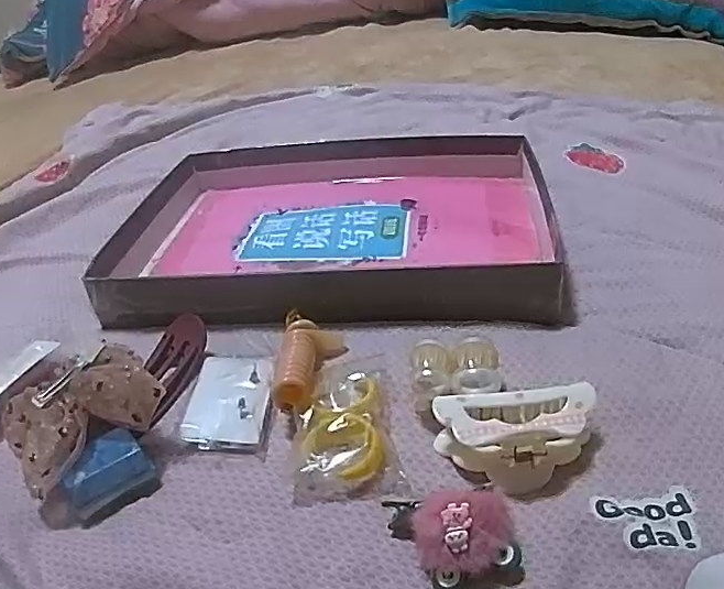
Give me the depth of the spot at pixel [483, 543].
a. 24 cm
b. 13 cm
c. 45 cm
a
Report the depth value at the spot at pixel [675, 513].
a. 14 cm
b. 7 cm
c. 4 cm
d. 26 cm
d
From this vantage point, how far off is the spot at pixel [571, 545]?
a. 114 cm
b. 12 cm
c. 54 cm
d. 25 cm
d
Is it the case that the spot at pixel [370, 189] is closer to the camera than the spot at pixel [226, 541]?
a. No
b. Yes
a
